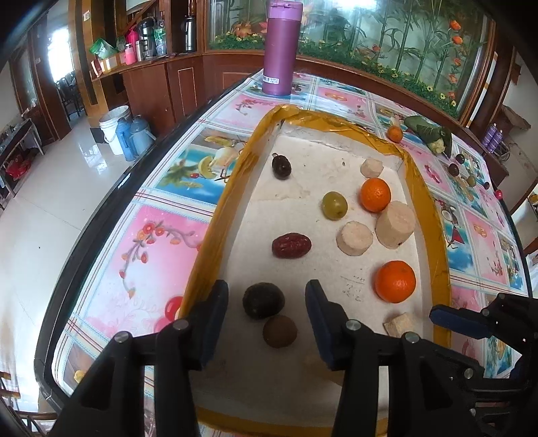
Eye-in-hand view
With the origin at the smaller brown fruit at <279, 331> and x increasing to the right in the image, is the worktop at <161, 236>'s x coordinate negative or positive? negative
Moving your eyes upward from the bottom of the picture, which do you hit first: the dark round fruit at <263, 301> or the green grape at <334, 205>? the dark round fruit
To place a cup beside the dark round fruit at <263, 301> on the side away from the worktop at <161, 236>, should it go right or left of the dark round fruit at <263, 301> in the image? right
